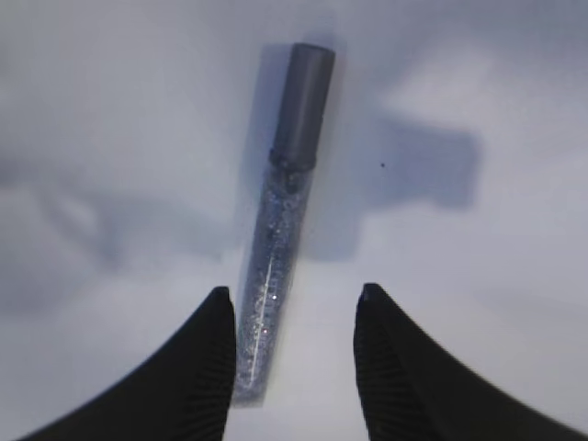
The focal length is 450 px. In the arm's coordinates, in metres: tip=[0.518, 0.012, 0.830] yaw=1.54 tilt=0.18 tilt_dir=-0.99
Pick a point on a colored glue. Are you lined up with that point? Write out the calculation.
Colored glue: at (280, 243)
Going straight down, the gripper lands at: (303, 233)
Error right in the picture ~ -0.007 m
Error up in the picture ~ -0.003 m
Picture right, in the arm's axes = (cos(yaw), sin(yaw)) = (cos(1.54), sin(1.54)) = (0.031, 1.000)
Picture up, in the arm's axes = (-sin(yaw), cos(yaw)) = (-1.000, 0.031)
Move = error right * picture right + error up * picture up = -0.007 * (0.031, 1.000) + (-0.003) * (-1.000, 0.031) = (0.003, -0.007) m
Goal = tip + move = (0.518, 0.012) + (0.003, -0.007) = (0.521, 0.005) m
Distance to move = sqrt(0.003**2 + (-0.007)**2) = 0.008 m
Lined up (within 0.02 m)? 0.008 < 0.02, so yes
